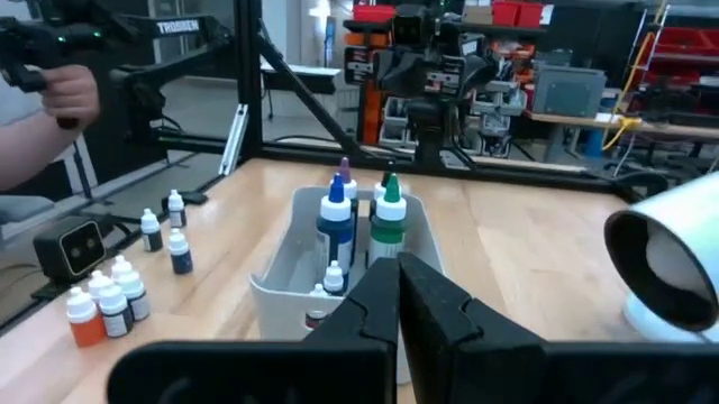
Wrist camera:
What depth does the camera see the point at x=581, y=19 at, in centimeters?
Around 353.0cm.

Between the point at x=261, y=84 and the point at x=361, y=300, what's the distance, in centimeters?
I'd say 70.6cm.

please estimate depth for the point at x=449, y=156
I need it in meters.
About 0.736m from the camera.

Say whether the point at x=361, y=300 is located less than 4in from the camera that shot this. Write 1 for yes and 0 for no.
1

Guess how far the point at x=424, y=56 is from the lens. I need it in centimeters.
It's 50.0cm away.

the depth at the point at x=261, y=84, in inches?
27.7in, roughly.

